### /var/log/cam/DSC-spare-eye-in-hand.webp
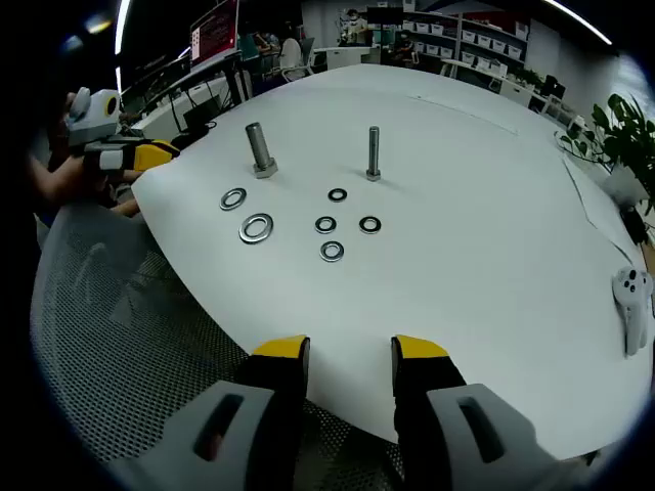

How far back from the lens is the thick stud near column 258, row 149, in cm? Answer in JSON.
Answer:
{"answer_cm": 22.3}
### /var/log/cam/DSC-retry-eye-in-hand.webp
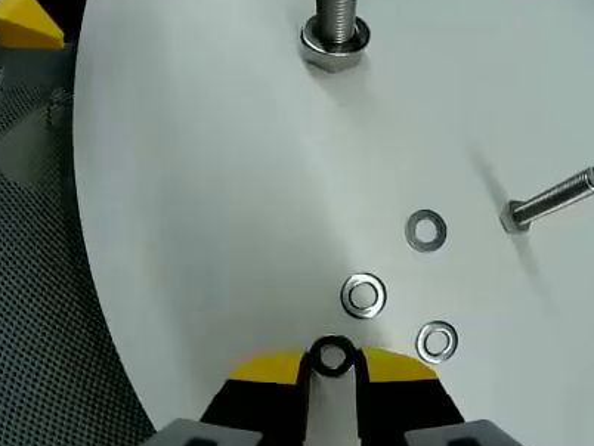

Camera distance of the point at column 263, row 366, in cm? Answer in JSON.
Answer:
{"answer_cm": 9.1}
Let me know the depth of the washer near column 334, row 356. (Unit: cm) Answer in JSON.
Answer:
{"answer_cm": 12.4}
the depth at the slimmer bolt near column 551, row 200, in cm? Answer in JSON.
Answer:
{"answer_cm": 9.2}
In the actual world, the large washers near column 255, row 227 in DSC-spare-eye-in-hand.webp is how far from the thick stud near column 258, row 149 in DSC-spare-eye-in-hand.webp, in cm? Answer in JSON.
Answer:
{"answer_cm": 9.9}
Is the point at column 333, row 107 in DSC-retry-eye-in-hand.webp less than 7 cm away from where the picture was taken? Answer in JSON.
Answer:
{"answer": false}
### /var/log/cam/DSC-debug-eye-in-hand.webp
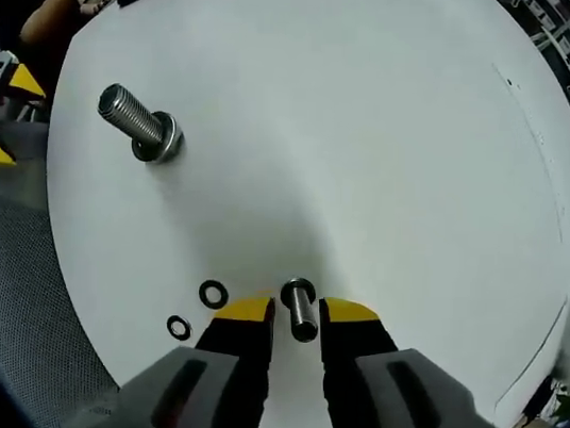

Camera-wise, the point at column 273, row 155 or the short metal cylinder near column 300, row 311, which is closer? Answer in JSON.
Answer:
{"answer": "short metal cylinder near column 300, row 311"}
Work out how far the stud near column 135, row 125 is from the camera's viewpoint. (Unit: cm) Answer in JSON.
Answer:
{"answer_cm": 9.4}
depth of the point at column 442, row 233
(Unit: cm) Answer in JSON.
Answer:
{"answer_cm": 13.6}
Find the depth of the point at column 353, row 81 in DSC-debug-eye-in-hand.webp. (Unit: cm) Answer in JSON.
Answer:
{"answer_cm": 14.6}
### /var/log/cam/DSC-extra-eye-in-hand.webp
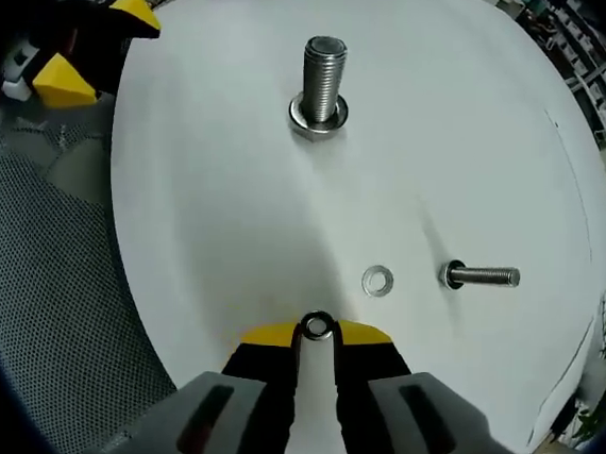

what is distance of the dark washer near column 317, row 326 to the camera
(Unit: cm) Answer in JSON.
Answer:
{"answer_cm": 12.2}
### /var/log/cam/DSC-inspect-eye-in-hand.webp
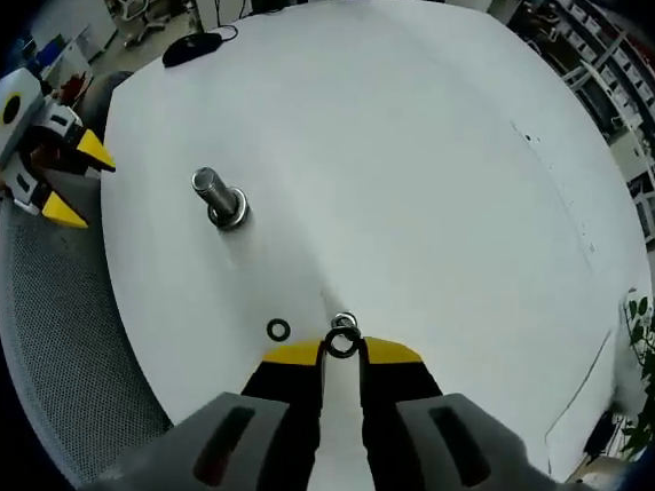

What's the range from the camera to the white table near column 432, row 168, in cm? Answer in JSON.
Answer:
{"answer_cm": 22.7}
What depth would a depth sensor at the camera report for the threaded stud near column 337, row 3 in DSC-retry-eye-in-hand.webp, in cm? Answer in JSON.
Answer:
{"answer_cm": 11.2}
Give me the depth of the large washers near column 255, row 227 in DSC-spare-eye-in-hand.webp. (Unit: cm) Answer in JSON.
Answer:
{"answer_cm": 20.0}
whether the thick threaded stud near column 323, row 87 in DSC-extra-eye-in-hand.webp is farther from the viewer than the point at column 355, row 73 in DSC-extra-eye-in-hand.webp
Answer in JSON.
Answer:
{"answer": false}
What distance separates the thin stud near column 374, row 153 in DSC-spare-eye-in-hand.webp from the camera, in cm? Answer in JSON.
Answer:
{"answer_cm": 20.6}
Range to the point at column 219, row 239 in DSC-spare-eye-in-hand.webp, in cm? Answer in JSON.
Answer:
{"answer_cm": 19.5}
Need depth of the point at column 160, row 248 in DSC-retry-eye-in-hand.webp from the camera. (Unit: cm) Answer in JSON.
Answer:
{"answer_cm": 14.2}
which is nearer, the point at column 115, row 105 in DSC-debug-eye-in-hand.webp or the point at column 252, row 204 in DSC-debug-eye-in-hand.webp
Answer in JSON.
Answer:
{"answer": "point at column 115, row 105 in DSC-debug-eye-in-hand.webp"}
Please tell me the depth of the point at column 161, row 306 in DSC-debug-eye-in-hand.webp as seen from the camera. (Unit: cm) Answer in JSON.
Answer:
{"answer_cm": 13.1}
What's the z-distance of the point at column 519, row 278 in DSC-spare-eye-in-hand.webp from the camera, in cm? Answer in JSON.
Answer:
{"answer_cm": 14.5}
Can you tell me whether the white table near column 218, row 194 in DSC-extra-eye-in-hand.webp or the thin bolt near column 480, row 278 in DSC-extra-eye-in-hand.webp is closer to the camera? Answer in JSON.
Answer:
{"answer": "thin bolt"}
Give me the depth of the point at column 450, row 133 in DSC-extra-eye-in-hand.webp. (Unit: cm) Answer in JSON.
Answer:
{"answer_cm": 14.2}
